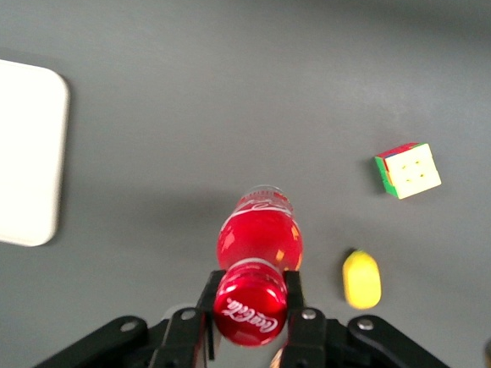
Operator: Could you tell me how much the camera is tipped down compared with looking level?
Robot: about 80 degrees
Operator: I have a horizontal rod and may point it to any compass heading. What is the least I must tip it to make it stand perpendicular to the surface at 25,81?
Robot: about 90 degrees
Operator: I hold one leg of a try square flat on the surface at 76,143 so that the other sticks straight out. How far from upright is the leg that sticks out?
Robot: about 0 degrees
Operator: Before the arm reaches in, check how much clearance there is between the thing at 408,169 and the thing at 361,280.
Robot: about 8.1 cm
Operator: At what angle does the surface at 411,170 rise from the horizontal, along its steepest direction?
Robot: about 2 degrees
